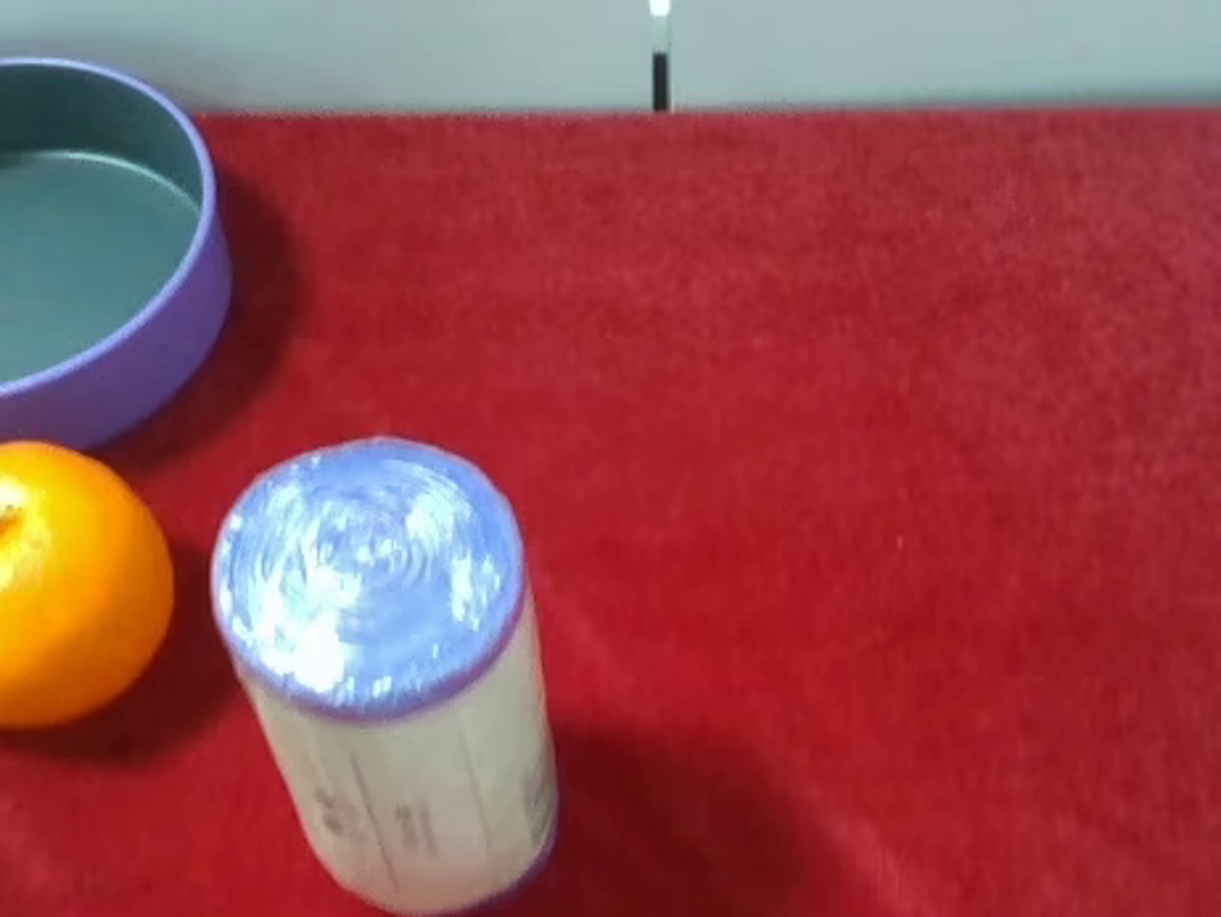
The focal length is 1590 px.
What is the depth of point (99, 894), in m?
0.40
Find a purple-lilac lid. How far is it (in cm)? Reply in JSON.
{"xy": [368, 561], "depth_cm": 31.3}
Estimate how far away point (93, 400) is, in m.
0.46
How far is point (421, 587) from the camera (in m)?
0.31
